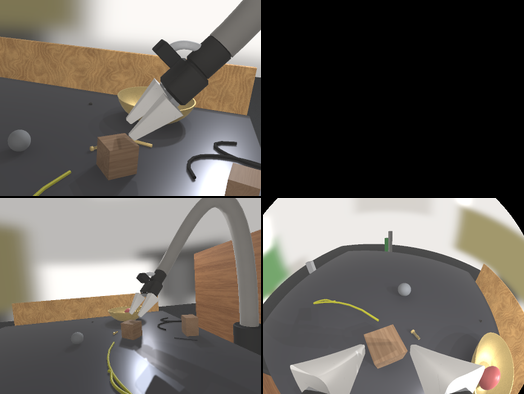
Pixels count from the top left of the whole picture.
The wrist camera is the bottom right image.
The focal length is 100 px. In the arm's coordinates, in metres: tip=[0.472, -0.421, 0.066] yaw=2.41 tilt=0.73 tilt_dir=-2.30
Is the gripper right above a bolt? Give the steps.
Bolt: at (415, 334)
Where the gripper would land if lowered vertically: (387, 354)
Gap right in the image ~ 0.060 m
Gap up in the image ~ 0.056 m
Image right, in the arm's axes = (cos(yaw), sin(yaw)) = (cos(2.41), sin(2.41)) = (-0.744, 0.668)
Image up, in the arm's axes = (-sin(yaw), cos(yaw)) = (-0.668, -0.744)
Move = gap right * image right + gap up * image up = 0.060 * (-0.744, 0.668) + 0.056 * (-0.668, -0.744) = (-0.082, -0.002) m
Target = tip + move = (0.472, -0.421) + (-0.082, -0.002) = (0.390, -0.423) m
Length of the move = sqrt((-0.082)**2 + (-0.002)**2) = 0.082 m
Lined up (within 0.02 m)? 0.082 >= 0.02, so no
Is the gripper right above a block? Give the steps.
Block: at (385, 346)
Where the gripper would land if lowered vertically: (387, 354)
Gap right in the image ~ -0.004 m
Gap up in the image ~ 0.013 m
Image right, in the arm's axes = (cos(yaw), sin(yaw)) = (cos(2.41), sin(2.41)) = (-0.744, 0.668)
Image up, in the arm's axes = (-sin(yaw), cos(yaw)) = (-0.668, -0.744)
Move = gap right * image right + gap up * image up = -0.004 * (-0.744, 0.668) + 0.013 * (-0.668, -0.744) = (-0.006, -0.012) m
Target = tip + move = (0.472, -0.421) + (-0.006, -0.012) = (0.466, -0.433) m
Length of the move = sqrt((-0.006)**2 + (-0.012)**2) = 0.013 m
Lined up (within 0.02 m)? 0.013 < 0.02, so yes
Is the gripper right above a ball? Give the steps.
Ball: at (404, 289)
Where the gripper would land if lowered vertically: (387, 354)
Gap right in the image ~ 0.047 m
Gap up in the image ~ 0.180 m
Image right, in the arm's axes = (cos(yaw), sin(yaw)) = (cos(2.41), sin(2.41)) = (-0.744, 0.668)
Image up, in the arm's axes = (-sin(yaw), cos(yaw)) = (-0.668, -0.744)
Move = gap right * image right + gap up * image up = 0.047 * (-0.744, 0.668) + 0.180 * (-0.668, -0.744) = (-0.155, -0.103) m
Target = tip + move = (0.472, -0.421) + (-0.155, -0.103) = (0.317, -0.524) m
Length of the move = sqrt((-0.155)**2 + (-0.103)**2) = 0.186 m
Lined up (within 0.02 m)? 0.186 >= 0.02, so no
